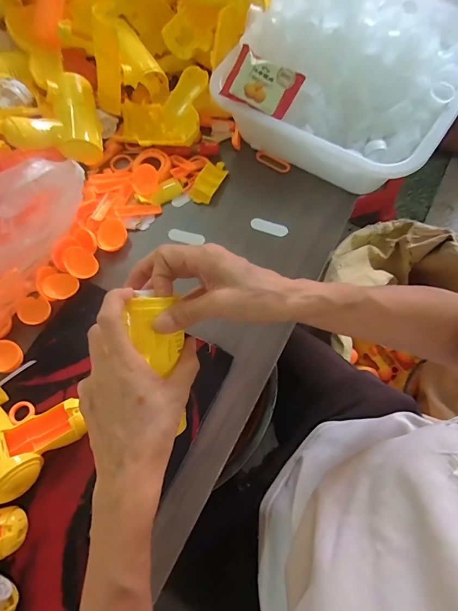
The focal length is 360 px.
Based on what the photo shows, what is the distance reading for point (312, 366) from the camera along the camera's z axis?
0.58 m

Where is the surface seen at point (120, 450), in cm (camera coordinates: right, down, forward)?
(-7.6, 10.1, 25.3)

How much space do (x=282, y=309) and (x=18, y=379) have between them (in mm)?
336

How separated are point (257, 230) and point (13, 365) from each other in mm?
342

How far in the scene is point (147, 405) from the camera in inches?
10.34

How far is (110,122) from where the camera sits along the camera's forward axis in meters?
0.55

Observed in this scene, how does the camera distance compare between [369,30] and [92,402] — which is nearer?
[92,402]

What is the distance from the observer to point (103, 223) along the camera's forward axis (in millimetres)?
474

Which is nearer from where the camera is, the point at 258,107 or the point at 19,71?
the point at 258,107

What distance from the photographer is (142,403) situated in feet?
0.85

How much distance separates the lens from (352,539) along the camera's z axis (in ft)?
0.86

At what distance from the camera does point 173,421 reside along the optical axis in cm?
27.4

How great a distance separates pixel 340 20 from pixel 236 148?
7.81 inches

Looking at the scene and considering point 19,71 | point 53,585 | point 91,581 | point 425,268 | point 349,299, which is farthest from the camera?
point 425,268

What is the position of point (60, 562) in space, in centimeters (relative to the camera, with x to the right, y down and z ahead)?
(-16.5, 25.2, 35.5)

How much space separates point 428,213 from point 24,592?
1.52 meters

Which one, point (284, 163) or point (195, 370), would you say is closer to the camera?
point (195, 370)

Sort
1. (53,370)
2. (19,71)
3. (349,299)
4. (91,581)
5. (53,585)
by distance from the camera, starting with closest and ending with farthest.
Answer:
(91,581) → (349,299) → (53,585) → (53,370) → (19,71)

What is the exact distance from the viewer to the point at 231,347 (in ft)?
1.39

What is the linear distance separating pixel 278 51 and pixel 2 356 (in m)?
0.51

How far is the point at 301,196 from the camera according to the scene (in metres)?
0.51

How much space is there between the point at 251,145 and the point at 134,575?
0.52 metres

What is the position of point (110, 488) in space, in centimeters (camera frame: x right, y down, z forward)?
(-8.1, 12.6, 24.8)
